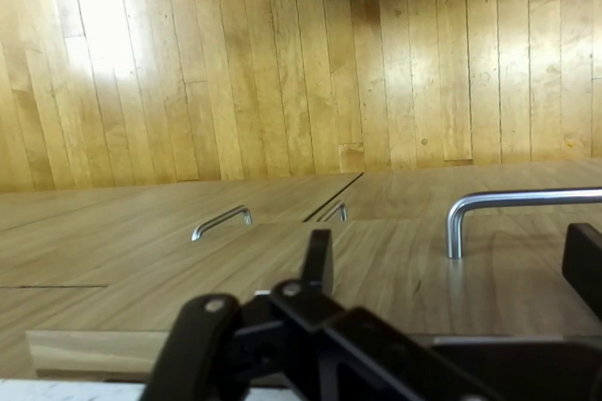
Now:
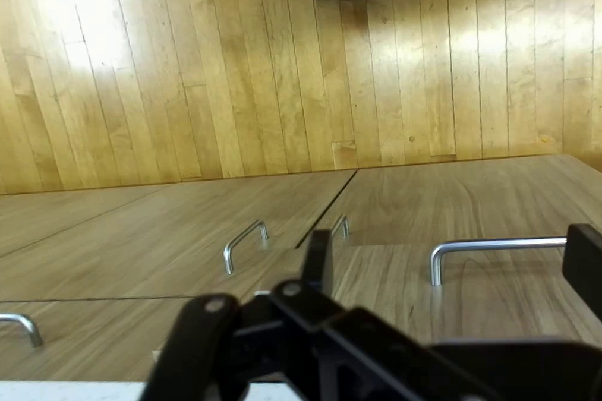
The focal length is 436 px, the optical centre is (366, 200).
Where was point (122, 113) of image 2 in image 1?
[119, 111]
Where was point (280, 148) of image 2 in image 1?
[283, 149]
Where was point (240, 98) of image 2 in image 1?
[243, 96]
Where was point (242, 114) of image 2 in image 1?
[243, 113]
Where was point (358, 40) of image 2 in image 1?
[368, 35]
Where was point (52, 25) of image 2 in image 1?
[53, 18]
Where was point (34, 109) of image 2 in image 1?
[30, 105]
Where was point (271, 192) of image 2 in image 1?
[268, 191]
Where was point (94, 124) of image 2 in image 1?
[90, 121]
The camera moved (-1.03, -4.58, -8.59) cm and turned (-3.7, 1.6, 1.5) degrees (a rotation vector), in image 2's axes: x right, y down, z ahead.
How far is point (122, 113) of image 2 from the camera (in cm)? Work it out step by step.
In image 1: (119, 111)
Lens distortion: small
With the camera's turn undone = (119, 111) rotated by (3.7, -1.6, -1.5) degrees = (96, 86)
Parallax in y = 86 - 113 = -27 px
Pixels from centre = 86 - 200 = -114 px
Depth = (focal length × move down - pixels from centre × move ahead) / parallax = (436 × (-4.58) - (-114) × (-8.59)) / (-27) = (-1996.88 - 979.26) / (-27) = -2976.14 / (-27) = 110.2 cm
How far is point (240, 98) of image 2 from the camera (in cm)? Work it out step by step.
In image 1: (243, 96)
Lens distortion: small
With the camera's turn undone = (243, 96) rotated by (3.7, -1.6, -1.5) degrees = (224, 68)
Parallax in y = 68 - 98 = -30 px
Pixels from centre = 68 - 200 = -132 px
Depth = (focal length × move down - pixels from centre × move ahead) / parallax = (436 × (-4.58) - (-132) × (-8.59)) / (-30) = (-1996.88 - 1133.88) / (-30) = -3130.76 / (-30) = 104.4 cm
